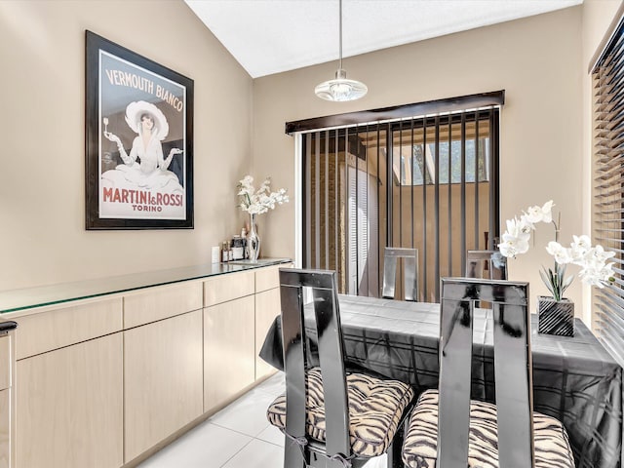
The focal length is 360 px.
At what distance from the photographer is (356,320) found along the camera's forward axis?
6.15 ft

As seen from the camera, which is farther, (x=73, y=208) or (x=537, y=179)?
(x=537, y=179)

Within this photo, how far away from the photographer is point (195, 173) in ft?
9.40

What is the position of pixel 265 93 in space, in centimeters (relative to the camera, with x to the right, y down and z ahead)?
(-45, -138, 352)

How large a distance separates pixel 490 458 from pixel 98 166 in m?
2.40

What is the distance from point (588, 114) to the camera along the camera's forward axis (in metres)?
2.26

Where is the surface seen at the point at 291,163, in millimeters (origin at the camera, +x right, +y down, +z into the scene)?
(-200, -673, 3416)

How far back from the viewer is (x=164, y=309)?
2.05m

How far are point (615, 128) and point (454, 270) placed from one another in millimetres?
1320

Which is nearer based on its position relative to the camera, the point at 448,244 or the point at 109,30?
the point at 109,30

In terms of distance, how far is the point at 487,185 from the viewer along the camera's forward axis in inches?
105

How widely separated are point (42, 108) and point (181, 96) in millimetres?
995

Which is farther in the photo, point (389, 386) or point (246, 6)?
point (246, 6)

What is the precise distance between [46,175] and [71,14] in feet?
3.08

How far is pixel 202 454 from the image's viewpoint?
2.04m

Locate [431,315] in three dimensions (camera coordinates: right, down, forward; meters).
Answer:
(0.65, 0.44, 1.96)

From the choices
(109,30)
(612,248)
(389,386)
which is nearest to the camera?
(389,386)

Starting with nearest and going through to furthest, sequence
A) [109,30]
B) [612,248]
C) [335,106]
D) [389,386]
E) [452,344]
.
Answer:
1. [452,344]
2. [389,386]
3. [612,248]
4. [109,30]
5. [335,106]

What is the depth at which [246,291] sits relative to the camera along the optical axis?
8.89ft

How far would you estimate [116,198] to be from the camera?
2.27 meters

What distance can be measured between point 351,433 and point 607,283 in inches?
47.4

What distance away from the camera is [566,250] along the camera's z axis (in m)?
1.53

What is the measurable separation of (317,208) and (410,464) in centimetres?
241
